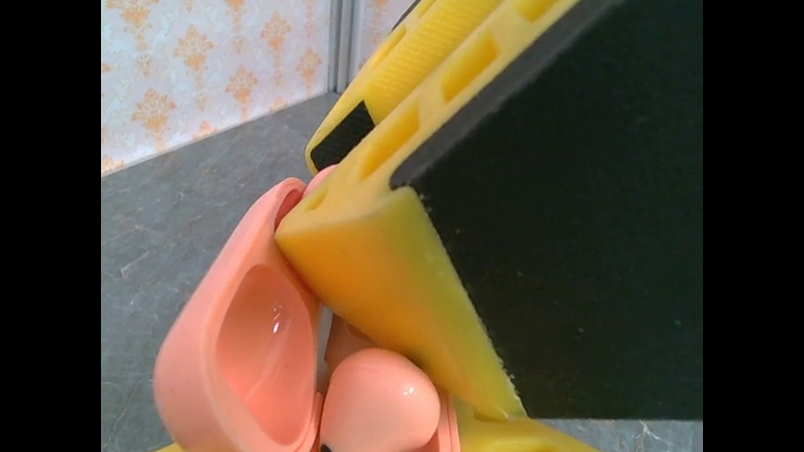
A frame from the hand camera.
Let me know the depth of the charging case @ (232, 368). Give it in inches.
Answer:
That's 2.2 inches.
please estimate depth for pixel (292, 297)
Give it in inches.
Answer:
The depth is 2.7 inches.
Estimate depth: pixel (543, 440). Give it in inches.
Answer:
It's 2.7 inches away.
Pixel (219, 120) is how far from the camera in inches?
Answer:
26.4 inches from the camera.
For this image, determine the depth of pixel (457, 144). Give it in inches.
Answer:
1.6 inches or so.
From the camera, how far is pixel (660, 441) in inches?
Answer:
Close to 13.4 inches.
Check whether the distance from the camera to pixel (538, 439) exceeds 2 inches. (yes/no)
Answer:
Yes
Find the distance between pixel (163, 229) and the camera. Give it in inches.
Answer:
I'd estimate 17.8 inches.
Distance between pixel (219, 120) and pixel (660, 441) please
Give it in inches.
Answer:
Close to 24.5 inches.
